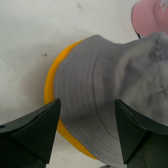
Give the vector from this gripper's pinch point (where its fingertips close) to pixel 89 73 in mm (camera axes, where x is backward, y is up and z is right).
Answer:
(-32, 32, 3)

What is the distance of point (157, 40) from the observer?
6.05 inches

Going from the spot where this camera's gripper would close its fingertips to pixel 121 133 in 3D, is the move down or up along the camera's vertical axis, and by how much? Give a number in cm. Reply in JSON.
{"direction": "down", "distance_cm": 2.2}

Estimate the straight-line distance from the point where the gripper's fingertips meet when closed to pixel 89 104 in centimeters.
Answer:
2.9

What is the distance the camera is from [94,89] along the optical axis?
17.2 centimetres

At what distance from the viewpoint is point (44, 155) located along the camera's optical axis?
10.2 cm

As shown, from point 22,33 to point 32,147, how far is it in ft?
0.849

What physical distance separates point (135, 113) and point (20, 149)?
7.5 cm

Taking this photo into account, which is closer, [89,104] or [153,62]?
[153,62]

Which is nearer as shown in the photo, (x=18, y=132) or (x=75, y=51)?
(x=18, y=132)

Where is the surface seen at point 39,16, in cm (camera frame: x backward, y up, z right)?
(-30.1, 14.5, -9.6)

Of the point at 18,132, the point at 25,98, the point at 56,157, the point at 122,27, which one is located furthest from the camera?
the point at 122,27

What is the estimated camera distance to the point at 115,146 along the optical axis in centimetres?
18.3

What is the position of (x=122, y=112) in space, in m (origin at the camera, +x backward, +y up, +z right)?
(-0.108, -0.023, 0.031)

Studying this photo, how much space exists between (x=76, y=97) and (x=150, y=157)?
133 millimetres

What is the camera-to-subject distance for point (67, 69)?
0.198 meters

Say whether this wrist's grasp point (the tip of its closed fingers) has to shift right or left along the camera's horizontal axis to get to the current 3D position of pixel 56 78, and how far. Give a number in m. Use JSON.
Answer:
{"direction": "left", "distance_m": 0.044}

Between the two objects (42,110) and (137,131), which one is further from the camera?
(42,110)

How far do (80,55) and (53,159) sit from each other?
0.242 meters

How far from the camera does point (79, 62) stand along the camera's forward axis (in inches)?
7.68

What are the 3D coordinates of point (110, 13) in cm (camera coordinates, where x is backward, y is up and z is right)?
(-43.9, 22.9, 8.5)

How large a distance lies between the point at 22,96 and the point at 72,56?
0.461 ft

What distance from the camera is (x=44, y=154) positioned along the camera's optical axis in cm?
10.1

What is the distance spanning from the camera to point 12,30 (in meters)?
0.269

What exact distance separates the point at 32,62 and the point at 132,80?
21.9 cm

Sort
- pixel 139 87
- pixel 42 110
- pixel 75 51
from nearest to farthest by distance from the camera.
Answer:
pixel 42 110, pixel 139 87, pixel 75 51

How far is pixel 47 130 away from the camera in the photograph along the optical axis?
0.349ft
